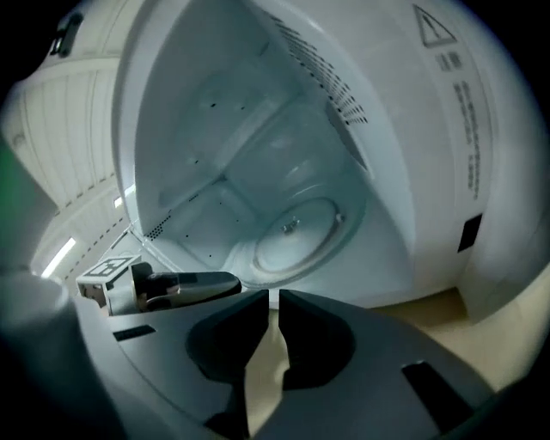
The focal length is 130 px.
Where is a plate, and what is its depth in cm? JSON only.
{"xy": [296, 235], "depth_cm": 21.5}
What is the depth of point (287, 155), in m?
0.242
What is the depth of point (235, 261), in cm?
28.4
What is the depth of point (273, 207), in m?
0.339
